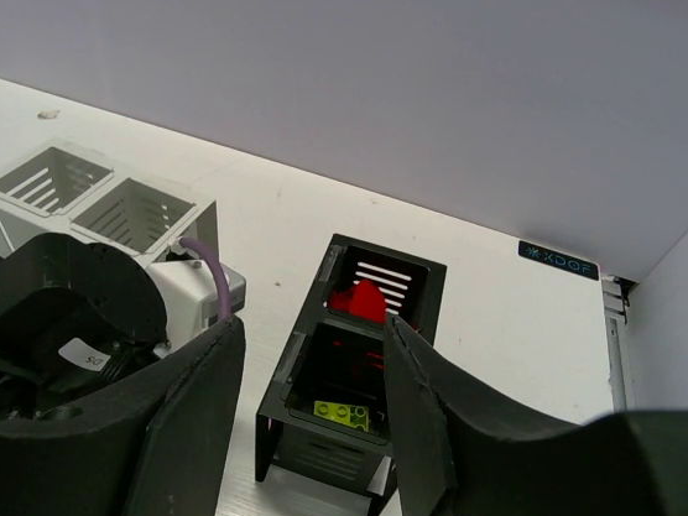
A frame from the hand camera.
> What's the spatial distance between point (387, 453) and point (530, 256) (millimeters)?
About 435 mm.
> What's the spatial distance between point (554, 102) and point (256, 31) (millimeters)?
About 361 mm.
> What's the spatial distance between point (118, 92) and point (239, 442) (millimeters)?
About 563 mm.
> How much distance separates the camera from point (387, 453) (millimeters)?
About 308 mm.
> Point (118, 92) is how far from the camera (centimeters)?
About 72.1 cm.
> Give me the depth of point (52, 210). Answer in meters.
About 0.498 m.
